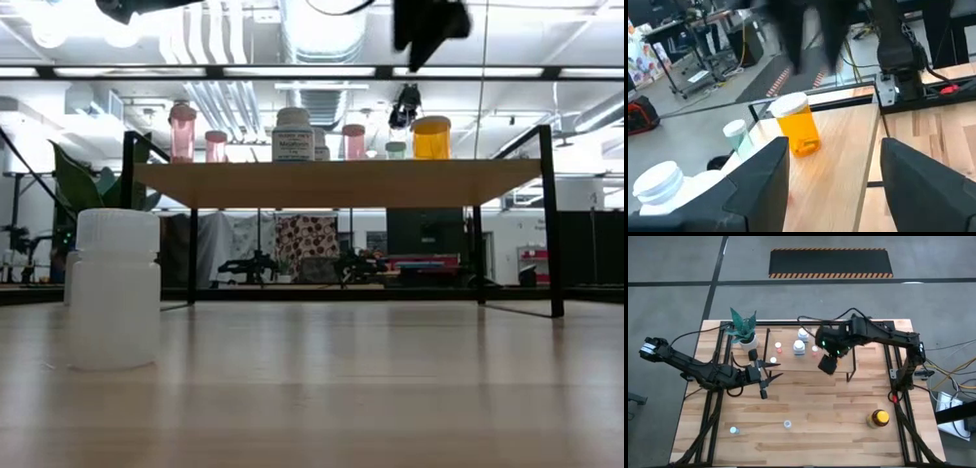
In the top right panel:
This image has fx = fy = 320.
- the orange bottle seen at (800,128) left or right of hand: left
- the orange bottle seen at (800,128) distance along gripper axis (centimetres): 23
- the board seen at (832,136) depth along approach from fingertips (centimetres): 26
